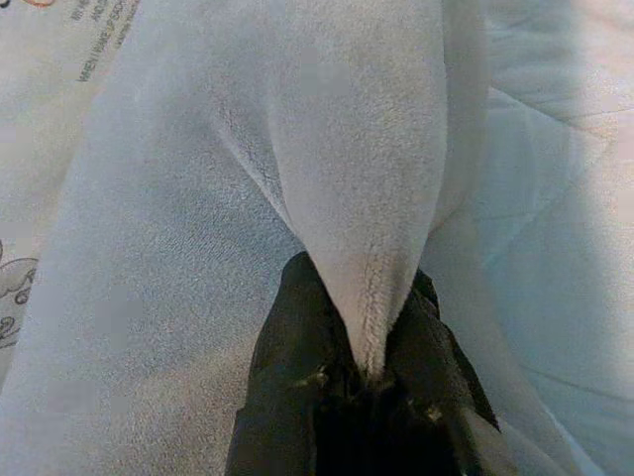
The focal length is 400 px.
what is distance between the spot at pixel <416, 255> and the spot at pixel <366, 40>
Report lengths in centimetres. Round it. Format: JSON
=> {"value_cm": 4}
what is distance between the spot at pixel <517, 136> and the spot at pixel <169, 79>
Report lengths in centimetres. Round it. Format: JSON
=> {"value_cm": 14}
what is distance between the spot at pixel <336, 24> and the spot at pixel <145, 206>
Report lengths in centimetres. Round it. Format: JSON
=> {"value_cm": 7}
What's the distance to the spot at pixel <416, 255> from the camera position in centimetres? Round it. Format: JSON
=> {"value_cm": 6}
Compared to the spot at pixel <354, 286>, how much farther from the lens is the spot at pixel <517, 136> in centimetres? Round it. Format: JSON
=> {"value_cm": 11}
